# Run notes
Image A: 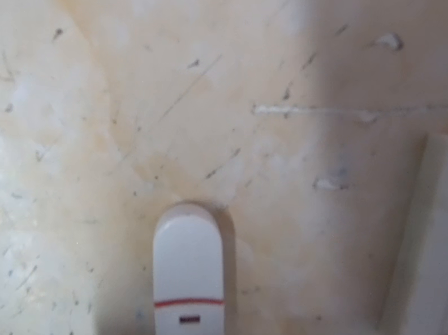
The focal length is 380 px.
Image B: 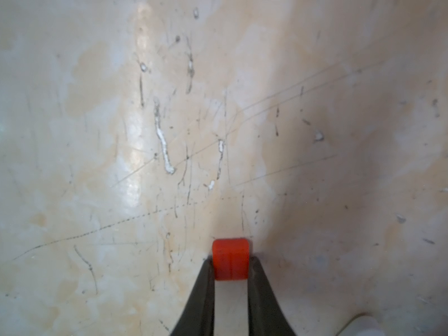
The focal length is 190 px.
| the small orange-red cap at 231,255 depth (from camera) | 9.0 cm. |
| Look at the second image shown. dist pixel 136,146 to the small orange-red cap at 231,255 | 6.2 cm. |
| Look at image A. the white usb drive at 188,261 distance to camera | 9.5 cm. |
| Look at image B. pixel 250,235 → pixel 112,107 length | 7.8 cm. |
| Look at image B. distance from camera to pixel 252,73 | 6.8 cm. |
